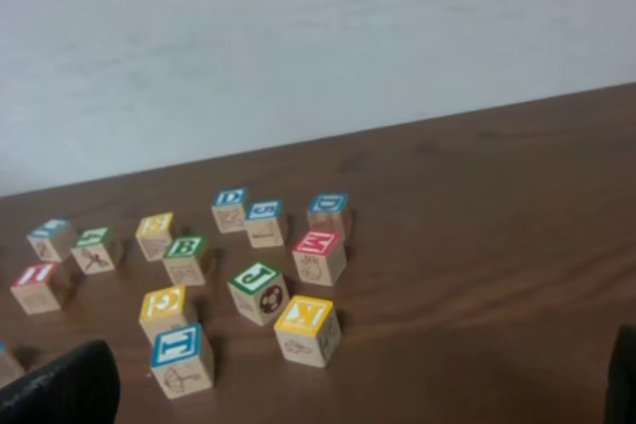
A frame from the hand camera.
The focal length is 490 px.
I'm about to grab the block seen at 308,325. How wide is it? 4.2 cm
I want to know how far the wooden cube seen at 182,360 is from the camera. It's roughly 29.3 cm from the lens.
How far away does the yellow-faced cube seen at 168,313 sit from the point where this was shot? The depth is 33.2 cm.
